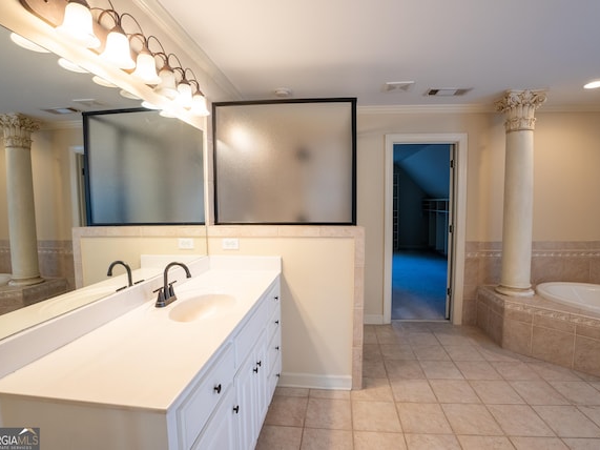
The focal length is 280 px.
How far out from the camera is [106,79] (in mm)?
1233

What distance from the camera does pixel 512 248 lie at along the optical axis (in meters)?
2.66

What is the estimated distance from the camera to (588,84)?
92.5 inches

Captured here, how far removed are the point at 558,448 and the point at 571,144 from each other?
2903 millimetres

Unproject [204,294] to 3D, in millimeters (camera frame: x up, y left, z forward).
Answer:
(-386, 525, 1576)

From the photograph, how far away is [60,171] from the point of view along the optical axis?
1.11 meters

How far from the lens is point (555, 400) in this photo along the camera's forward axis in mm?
1864

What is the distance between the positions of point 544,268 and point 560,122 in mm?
1567

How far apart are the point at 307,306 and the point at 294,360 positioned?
1.39 ft

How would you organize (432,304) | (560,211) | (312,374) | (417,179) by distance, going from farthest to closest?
(417,179) > (432,304) > (560,211) > (312,374)

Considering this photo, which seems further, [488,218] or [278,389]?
[488,218]

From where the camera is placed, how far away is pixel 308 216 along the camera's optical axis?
2.09 meters

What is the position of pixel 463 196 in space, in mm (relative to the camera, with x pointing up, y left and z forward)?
(309, -1760, 2965)

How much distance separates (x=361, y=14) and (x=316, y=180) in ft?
3.30

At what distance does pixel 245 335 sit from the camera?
1296 millimetres

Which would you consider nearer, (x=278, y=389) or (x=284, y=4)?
(x=284, y=4)

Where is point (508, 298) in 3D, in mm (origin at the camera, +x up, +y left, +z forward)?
(-687, -1959, 2587)

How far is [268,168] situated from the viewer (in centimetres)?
209

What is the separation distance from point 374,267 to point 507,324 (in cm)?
129

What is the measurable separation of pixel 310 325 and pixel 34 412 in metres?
1.51

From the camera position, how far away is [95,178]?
128 cm

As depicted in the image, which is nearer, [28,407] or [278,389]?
[28,407]

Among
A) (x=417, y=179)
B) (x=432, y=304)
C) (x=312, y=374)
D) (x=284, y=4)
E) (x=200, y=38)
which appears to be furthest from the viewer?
(x=417, y=179)
